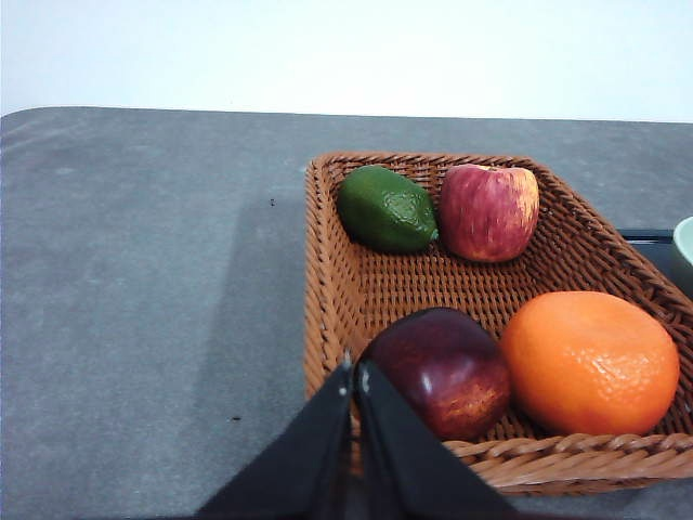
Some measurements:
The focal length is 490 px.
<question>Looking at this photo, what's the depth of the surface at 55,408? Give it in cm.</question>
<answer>~25.5 centimeters</answer>
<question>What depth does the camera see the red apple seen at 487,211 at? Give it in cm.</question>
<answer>~33.3 centimeters</answer>
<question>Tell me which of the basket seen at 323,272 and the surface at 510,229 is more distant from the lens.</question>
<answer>the surface at 510,229</answer>
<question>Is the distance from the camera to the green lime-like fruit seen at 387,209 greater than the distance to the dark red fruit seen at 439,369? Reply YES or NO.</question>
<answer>YES</answer>
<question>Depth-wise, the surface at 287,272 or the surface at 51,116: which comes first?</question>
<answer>the surface at 287,272</answer>
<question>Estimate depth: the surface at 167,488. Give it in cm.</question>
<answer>~22.3 centimeters</answer>
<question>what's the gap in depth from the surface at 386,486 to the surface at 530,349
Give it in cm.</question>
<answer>~14.5 centimeters</answer>
